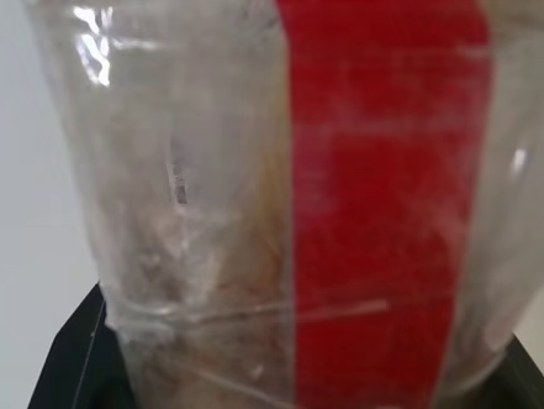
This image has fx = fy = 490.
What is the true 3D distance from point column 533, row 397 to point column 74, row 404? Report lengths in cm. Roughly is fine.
The distance is about 6 cm.
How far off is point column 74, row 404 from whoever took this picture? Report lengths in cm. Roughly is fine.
6 cm or so.
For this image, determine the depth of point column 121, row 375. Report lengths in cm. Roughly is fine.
6 cm from the camera.
